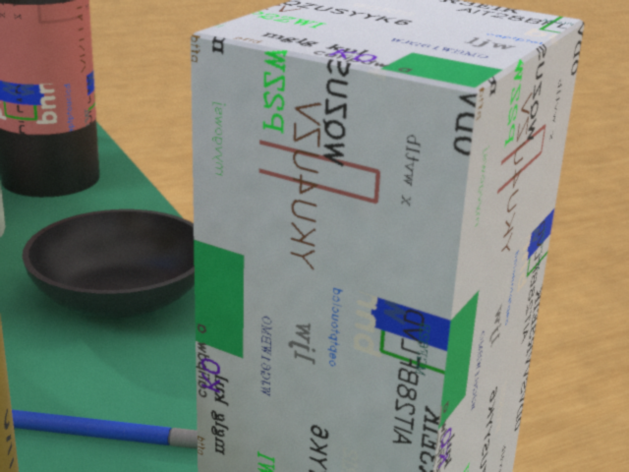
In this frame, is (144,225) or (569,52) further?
(144,225)

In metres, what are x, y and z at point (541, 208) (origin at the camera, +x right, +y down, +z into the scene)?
(0.055, -0.007, 0.238)

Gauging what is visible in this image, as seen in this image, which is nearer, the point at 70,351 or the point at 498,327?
the point at 498,327

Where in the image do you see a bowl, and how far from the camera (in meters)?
(113, 262), 0.506 meters

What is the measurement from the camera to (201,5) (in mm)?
4408

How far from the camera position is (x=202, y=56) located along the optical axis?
0.205 metres

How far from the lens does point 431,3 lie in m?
0.238

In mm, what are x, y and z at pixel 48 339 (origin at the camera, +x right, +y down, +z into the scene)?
(-121, 47, 448)

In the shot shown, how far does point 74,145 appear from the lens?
58.2cm

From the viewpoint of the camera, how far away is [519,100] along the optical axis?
20.0cm

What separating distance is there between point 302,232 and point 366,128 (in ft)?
0.097

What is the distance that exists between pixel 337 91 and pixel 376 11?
4.5 cm

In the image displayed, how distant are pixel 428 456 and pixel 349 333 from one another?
3.2 centimetres

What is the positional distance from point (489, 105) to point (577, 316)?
1.942 metres

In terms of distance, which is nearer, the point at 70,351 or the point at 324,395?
the point at 324,395

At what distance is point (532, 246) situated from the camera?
0.240 m

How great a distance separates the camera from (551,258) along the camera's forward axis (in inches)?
89.90

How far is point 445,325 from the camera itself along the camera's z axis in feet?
0.653
